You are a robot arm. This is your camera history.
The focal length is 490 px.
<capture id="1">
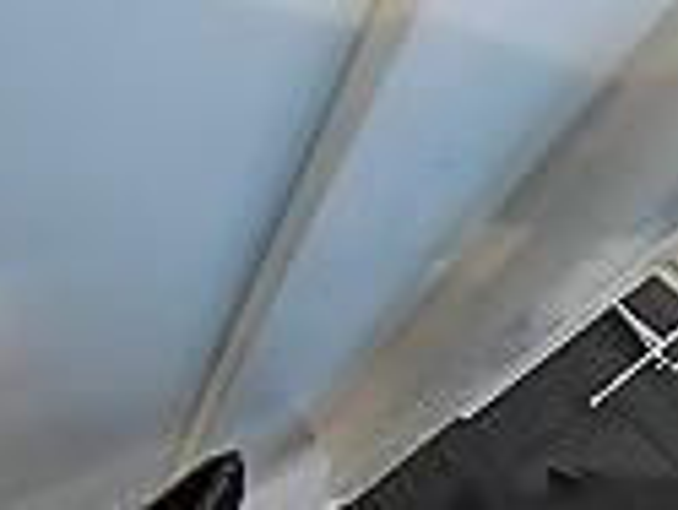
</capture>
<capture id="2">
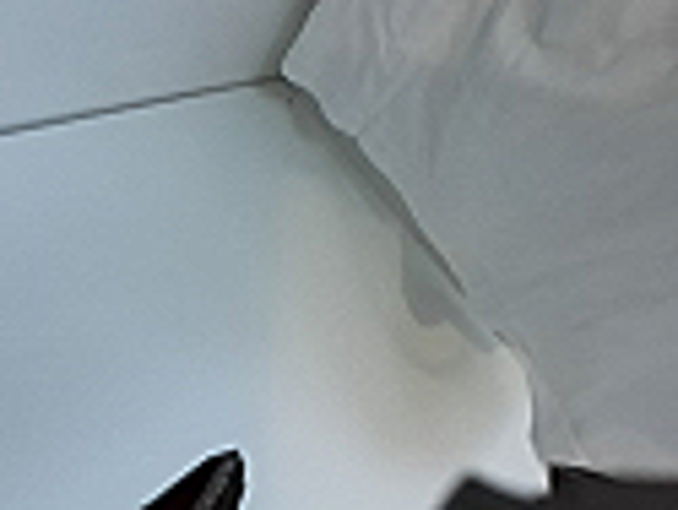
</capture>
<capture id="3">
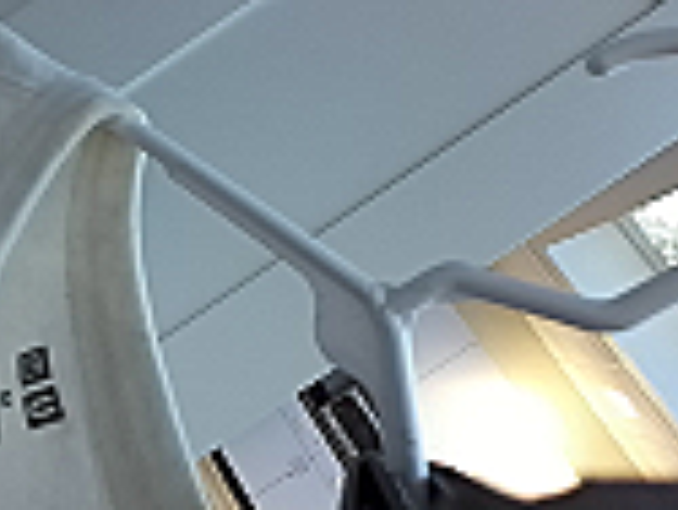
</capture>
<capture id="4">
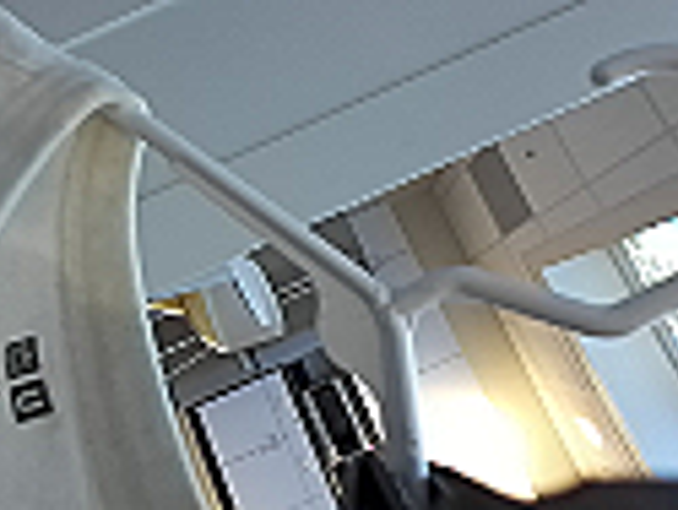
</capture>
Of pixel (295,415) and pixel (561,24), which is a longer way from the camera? Pixel (295,415).
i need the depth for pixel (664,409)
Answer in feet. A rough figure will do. About 9 feet.
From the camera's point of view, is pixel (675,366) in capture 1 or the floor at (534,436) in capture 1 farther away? Pixel (675,366) in capture 1.
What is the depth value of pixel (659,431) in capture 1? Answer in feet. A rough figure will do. About 5 feet.
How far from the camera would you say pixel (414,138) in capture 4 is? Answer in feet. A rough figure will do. About 2 feet.
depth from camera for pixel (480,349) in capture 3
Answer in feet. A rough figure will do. About 11 feet.
